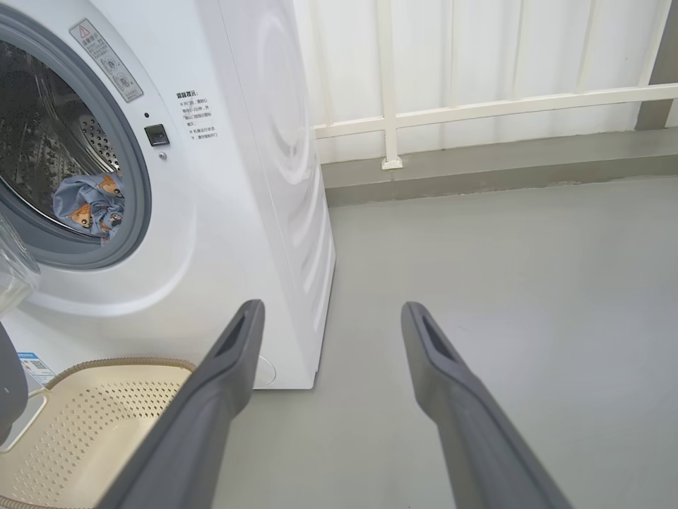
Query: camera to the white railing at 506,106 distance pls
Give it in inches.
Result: Its depth is about 41.3 inches.
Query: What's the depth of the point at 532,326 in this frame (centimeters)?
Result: Maybe 63.1 centimeters.
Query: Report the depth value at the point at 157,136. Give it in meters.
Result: Estimated at 0.357 meters.
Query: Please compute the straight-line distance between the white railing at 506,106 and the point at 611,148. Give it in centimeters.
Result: They're about 33.4 centimeters apart.
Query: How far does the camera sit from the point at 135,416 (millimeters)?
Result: I'd estimate 580 millimeters.
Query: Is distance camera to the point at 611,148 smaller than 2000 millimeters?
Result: yes
